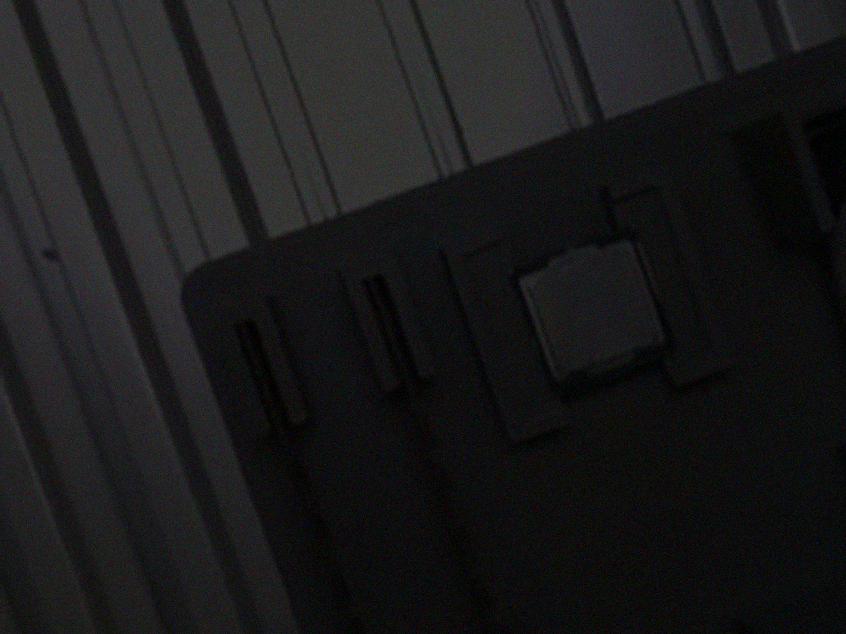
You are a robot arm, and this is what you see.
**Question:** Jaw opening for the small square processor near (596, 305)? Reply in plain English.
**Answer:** It's about 1.3 inches across.

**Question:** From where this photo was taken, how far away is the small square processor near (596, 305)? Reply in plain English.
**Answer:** 13.7 inches.

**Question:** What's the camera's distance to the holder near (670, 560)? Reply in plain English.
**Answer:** Roughly 14.3 inches.

